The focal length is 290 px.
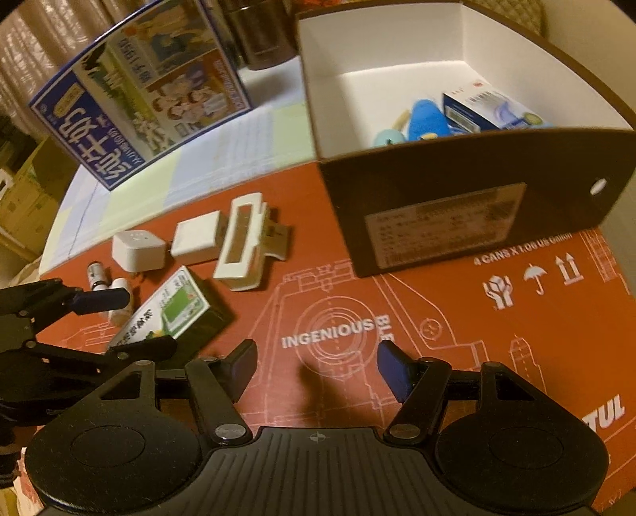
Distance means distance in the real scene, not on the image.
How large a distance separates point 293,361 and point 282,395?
27mm

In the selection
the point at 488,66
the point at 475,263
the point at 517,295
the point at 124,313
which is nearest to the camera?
the point at 517,295

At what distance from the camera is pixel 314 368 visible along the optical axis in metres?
0.201

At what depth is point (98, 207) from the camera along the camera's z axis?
0.390 meters

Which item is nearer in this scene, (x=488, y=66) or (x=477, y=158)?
(x=477, y=158)

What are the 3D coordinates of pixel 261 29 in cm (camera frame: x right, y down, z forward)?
(-9.8, -43.5, 38.8)

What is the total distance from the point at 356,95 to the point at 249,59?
271mm

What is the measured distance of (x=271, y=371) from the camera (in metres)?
0.208

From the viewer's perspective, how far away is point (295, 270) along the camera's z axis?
24.3cm

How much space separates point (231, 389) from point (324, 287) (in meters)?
0.139

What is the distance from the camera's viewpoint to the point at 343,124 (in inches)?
12.26

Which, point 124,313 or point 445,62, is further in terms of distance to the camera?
point 445,62

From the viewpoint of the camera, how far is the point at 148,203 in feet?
1.133

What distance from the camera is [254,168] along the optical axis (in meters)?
0.313

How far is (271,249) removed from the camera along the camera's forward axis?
240 mm

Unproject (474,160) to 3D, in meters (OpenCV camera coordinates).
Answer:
(0.076, -0.056, 0.123)

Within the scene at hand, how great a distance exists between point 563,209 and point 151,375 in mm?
258

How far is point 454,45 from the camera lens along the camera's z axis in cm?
31.6

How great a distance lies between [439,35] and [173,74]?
380 mm

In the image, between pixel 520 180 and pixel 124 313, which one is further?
pixel 124 313

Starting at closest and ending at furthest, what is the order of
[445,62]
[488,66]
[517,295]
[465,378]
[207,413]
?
[207,413], [465,378], [517,295], [488,66], [445,62]

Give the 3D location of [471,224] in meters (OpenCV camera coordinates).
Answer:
(0.098, -0.032, 0.170)

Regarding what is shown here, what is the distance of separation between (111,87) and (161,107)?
0.086 m
